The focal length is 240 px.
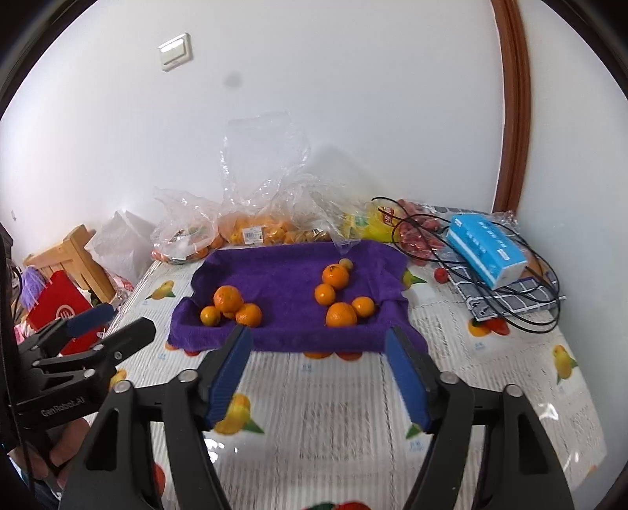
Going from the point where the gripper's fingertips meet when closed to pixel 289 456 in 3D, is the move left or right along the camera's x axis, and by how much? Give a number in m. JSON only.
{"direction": "left", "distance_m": 0.034}

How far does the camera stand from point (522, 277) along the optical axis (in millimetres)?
349

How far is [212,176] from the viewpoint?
55.6 centimetres

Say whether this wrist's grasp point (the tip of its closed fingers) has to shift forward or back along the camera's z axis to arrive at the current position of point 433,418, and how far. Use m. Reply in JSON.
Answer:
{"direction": "back", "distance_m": 0.071}

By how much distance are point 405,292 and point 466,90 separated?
19.53 inches

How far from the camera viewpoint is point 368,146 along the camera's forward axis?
499 mm

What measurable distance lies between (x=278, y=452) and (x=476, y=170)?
707 millimetres

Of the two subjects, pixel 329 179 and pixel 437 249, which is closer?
pixel 437 249

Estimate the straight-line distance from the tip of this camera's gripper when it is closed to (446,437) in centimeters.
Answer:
9.0

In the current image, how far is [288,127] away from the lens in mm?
407

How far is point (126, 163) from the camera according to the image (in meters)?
0.51

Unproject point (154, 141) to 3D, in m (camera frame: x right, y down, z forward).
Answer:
(-0.446, -0.341, 0.478)

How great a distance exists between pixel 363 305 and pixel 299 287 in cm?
13.0

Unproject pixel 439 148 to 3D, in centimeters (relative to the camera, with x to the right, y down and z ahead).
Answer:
(29.1, -28.5, 47.9)

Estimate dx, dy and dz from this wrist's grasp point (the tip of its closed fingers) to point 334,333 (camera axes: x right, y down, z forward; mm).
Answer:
(20, 49, 172)

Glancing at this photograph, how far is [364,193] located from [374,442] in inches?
20.70

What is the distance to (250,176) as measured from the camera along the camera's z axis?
0.37 metres

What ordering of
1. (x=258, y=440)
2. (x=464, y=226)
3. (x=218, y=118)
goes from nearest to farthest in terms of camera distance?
(x=258, y=440), (x=464, y=226), (x=218, y=118)

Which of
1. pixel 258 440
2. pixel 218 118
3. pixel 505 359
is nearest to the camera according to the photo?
pixel 258 440

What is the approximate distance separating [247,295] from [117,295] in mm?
786

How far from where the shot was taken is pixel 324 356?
0.31 meters

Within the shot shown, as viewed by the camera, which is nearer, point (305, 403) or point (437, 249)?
point (305, 403)

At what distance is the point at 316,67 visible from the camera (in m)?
0.39

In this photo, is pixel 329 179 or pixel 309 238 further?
pixel 329 179

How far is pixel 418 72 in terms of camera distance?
1.206 ft

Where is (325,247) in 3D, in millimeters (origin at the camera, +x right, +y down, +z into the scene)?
(13, -36, 462)

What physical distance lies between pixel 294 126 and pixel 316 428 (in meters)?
0.49
